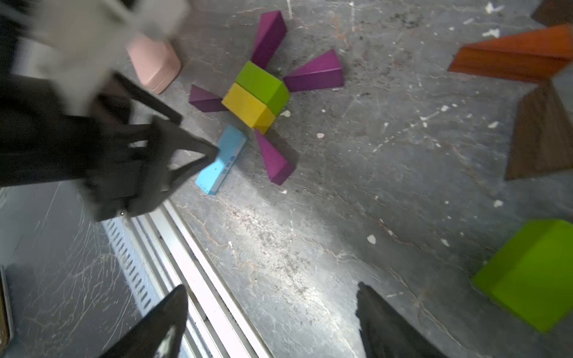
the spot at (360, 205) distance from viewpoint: 7.8 in
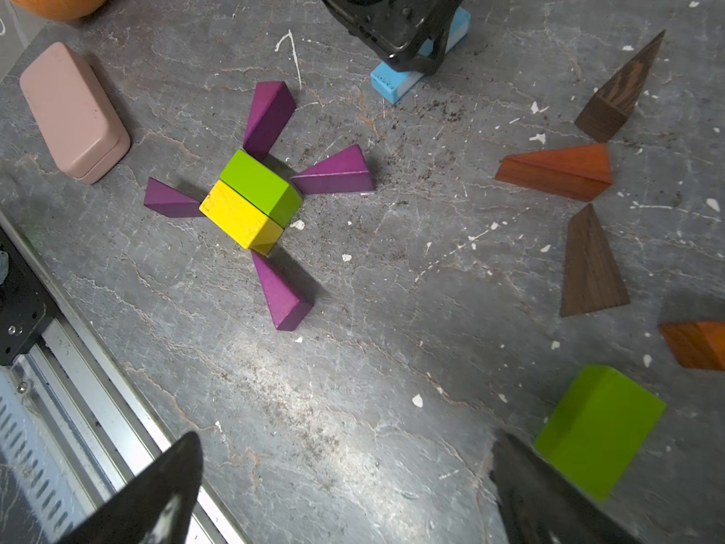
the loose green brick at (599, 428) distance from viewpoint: 6.6 in
